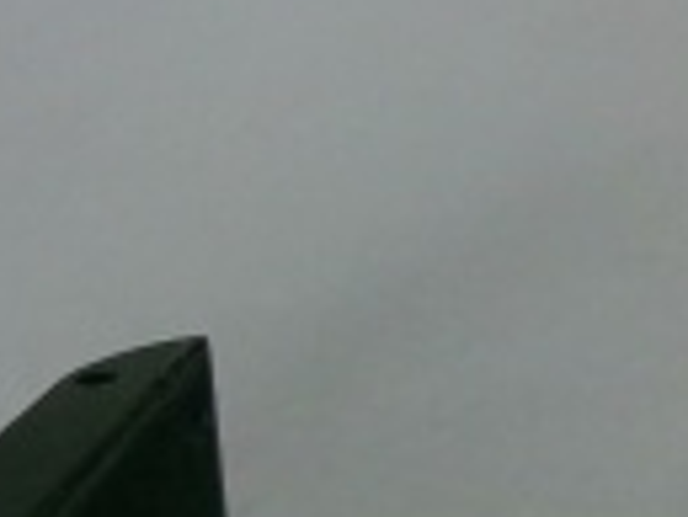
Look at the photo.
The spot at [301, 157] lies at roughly 20.7cm from the camera.
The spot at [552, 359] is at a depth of 17.4cm.
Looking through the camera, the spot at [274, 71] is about 22.0cm away.
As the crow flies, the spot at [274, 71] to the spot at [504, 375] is 7.8cm.
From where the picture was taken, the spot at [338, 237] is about 19.5cm away.
